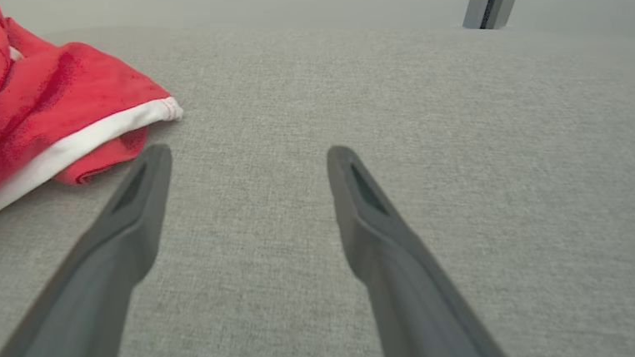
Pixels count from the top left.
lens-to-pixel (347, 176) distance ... 0.09 m
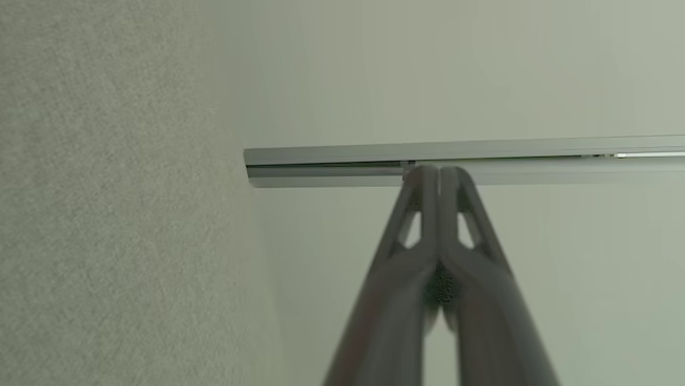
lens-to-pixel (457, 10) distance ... 0.54 m
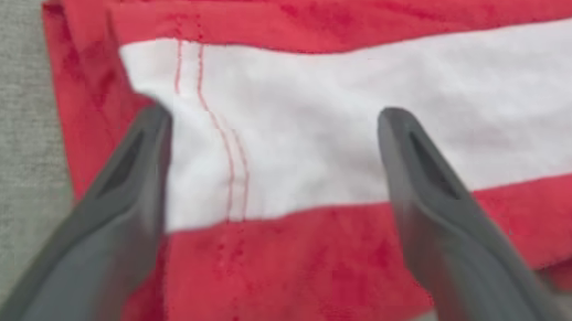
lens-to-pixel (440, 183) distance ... 0.09 m
